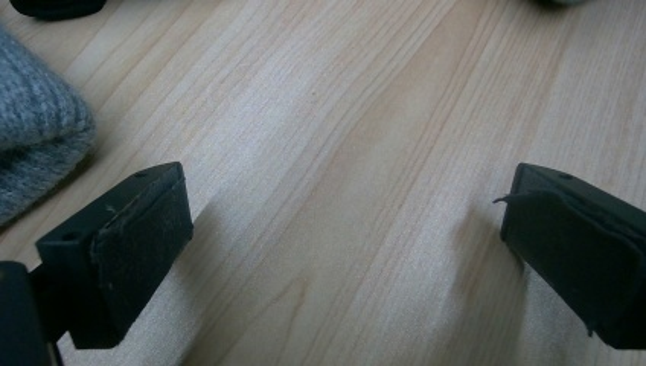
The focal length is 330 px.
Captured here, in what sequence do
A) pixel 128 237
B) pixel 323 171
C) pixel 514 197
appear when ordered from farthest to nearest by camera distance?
1. pixel 323 171
2. pixel 514 197
3. pixel 128 237

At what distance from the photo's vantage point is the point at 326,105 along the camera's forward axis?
0.374 feet

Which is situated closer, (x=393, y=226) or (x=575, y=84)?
(x=393, y=226)

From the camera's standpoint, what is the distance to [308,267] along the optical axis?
0.093 metres

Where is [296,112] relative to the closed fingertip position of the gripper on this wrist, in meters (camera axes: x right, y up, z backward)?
(-0.019, 0.026, -0.001)

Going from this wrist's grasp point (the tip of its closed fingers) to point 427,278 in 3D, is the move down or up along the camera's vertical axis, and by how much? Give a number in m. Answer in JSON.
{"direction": "down", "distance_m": 0.025}

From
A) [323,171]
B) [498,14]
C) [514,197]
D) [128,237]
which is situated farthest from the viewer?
[498,14]

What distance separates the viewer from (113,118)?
11.1 centimetres

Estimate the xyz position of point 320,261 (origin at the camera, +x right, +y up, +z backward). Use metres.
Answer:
(-0.001, -0.022, -0.094)

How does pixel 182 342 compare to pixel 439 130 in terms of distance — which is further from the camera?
pixel 439 130

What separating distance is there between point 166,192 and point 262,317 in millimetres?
41

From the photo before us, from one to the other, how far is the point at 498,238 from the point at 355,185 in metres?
0.045

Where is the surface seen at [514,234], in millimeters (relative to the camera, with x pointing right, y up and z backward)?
(49, -13, -85)

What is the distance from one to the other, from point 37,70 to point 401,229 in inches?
4.31

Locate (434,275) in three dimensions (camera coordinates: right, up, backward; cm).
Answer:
(3.1, -2.6, -9.3)

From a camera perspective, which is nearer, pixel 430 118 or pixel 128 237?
pixel 128 237

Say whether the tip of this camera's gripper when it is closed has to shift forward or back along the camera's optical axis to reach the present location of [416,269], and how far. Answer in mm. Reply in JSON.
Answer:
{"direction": "back", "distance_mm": 18}

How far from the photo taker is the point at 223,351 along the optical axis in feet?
0.278

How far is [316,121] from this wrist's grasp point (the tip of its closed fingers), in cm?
2.6

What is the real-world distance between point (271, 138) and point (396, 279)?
5.8 centimetres

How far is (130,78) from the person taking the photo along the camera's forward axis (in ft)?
0.387

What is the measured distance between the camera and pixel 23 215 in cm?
9.8

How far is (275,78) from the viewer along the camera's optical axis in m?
0.118

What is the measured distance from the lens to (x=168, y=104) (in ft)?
0.373

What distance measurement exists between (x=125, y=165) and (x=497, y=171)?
0.118m

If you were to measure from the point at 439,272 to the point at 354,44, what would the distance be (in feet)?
0.283

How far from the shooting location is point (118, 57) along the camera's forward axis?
122 millimetres
